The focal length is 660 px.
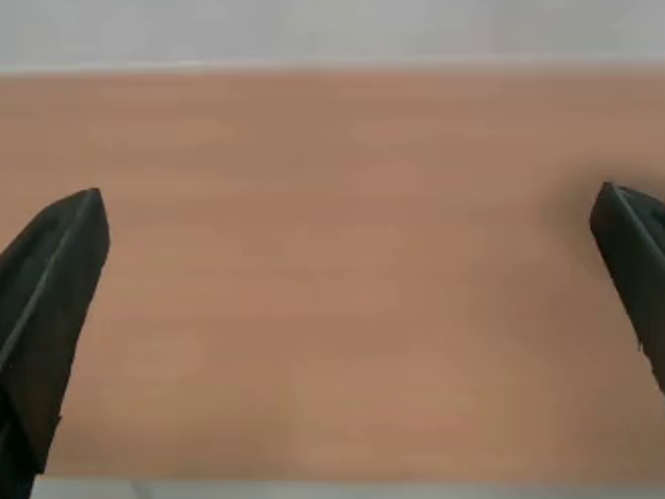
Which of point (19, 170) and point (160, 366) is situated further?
point (19, 170)

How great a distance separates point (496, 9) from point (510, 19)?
0.022 m

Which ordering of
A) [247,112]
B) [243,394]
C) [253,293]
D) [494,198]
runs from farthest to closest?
[247,112] > [494,198] > [253,293] > [243,394]

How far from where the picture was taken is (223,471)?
0.351 m

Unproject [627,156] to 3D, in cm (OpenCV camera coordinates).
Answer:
(27.8, -8.7, 61.9)

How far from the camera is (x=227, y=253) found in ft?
1.616

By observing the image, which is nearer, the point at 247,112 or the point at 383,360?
the point at 383,360

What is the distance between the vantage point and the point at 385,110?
68.6 cm

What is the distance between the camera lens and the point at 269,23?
77.7cm

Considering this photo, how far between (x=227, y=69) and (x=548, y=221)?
42.6 centimetres

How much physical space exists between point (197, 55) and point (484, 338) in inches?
21.28

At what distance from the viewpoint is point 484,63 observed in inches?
31.40

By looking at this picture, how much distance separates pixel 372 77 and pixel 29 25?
419 millimetres

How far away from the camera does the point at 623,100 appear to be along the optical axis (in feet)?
2.357

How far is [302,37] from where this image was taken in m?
0.788

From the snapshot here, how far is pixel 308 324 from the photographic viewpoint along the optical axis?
1.434ft

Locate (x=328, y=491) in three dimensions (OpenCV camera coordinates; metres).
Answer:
(-0.002, 0.131, 0.354)

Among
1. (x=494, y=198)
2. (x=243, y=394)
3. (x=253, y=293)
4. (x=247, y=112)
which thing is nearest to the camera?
(x=243, y=394)

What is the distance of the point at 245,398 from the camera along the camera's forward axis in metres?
0.387

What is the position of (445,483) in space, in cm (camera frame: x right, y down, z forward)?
(6.1, 12.5, 35.2)

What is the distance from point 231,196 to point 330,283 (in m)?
0.139

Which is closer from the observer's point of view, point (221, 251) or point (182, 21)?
point (221, 251)

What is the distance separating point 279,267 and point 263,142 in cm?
18.9
